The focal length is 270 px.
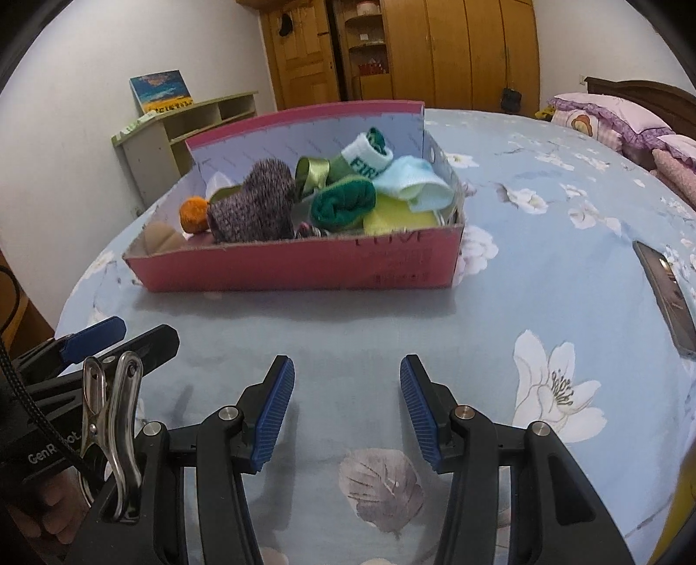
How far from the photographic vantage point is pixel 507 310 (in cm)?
14.9

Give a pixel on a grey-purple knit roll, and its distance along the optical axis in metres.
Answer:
(254, 208), 0.167 metres

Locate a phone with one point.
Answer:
(669, 291)

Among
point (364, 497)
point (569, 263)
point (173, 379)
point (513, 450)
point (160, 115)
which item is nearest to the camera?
point (513, 450)

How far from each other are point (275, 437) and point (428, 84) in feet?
9.75

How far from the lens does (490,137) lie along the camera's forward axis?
20.65 inches

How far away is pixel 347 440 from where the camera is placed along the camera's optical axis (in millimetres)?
114

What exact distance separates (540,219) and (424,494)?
253 mm

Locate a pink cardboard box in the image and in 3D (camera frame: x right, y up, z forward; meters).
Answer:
(305,268), at (-0.027, 0.009, 0.169)

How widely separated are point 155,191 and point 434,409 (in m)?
1.63

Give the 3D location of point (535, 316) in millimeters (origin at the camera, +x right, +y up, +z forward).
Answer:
(120, -21, 141)

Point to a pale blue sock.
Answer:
(412, 180)

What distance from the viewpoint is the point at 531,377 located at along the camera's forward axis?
0.11 m

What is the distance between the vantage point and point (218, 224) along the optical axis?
157 millimetres

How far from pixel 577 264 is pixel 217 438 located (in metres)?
0.26

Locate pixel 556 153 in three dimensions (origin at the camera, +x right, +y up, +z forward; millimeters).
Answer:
(506, 321, 449)

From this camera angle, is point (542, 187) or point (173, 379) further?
point (542, 187)

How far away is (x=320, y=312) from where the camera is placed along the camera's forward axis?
0.566 ft

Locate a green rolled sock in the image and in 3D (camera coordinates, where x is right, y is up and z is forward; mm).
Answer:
(343, 204), at (-3, 52, 175)

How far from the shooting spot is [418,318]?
16.0 cm

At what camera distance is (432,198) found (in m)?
0.18

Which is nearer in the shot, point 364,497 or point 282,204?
point 364,497
